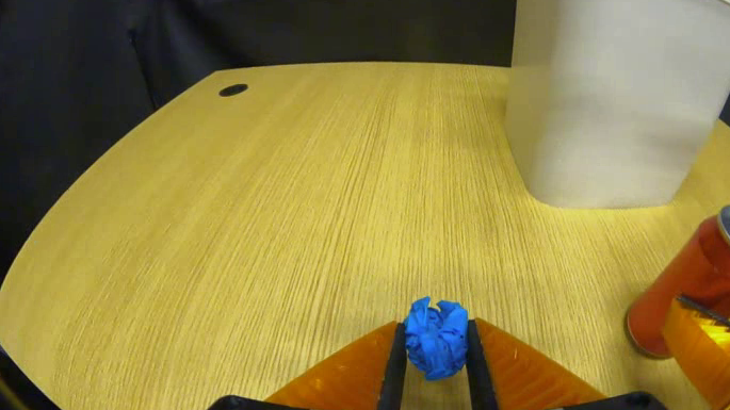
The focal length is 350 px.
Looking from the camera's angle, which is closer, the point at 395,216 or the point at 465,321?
the point at 465,321

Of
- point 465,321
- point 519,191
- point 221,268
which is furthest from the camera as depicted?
point 519,191

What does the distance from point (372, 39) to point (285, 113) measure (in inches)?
10.39

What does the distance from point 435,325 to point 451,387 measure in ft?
0.212

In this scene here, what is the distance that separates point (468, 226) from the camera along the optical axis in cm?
26.7

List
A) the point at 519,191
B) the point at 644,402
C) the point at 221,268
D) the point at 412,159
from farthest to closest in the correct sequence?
the point at 412,159 > the point at 519,191 > the point at 221,268 > the point at 644,402

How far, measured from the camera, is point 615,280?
201 millimetres

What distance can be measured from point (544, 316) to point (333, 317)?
0.461ft

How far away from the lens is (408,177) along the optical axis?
12.78 inches

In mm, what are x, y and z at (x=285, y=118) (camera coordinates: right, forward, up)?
(-114, 449, 132)

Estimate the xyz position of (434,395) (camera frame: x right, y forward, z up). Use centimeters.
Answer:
(3.2, 16.1, -12.2)

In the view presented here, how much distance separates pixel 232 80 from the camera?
1.965 feet

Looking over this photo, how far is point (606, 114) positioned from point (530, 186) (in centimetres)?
10.8

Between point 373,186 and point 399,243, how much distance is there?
0.080 metres

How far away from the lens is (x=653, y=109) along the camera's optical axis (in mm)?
177

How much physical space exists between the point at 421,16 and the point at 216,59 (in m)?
0.441

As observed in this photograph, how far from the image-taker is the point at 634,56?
0.152 metres

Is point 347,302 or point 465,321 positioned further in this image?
point 347,302

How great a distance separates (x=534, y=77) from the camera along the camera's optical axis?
9.14 inches

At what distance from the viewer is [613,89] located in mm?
177

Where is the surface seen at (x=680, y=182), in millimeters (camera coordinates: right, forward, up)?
(296, 221, 21)

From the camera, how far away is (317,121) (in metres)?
0.432

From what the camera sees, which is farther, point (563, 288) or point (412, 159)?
point (412, 159)
